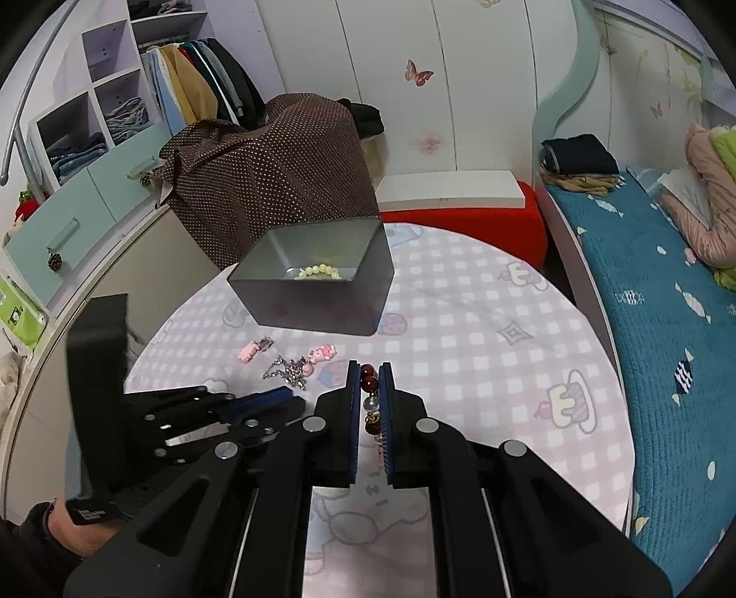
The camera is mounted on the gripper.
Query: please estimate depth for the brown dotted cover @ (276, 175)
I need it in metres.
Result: approximately 0.621 m
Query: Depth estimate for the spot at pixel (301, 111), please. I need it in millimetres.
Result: approximately 717 mm
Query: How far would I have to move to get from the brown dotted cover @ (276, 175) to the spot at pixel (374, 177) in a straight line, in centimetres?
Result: approximately 72.6 cm
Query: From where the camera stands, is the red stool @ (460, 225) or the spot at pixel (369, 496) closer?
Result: the spot at pixel (369, 496)
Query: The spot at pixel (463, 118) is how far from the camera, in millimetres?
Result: approximately 1022 mm
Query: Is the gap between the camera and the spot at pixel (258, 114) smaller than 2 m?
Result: yes
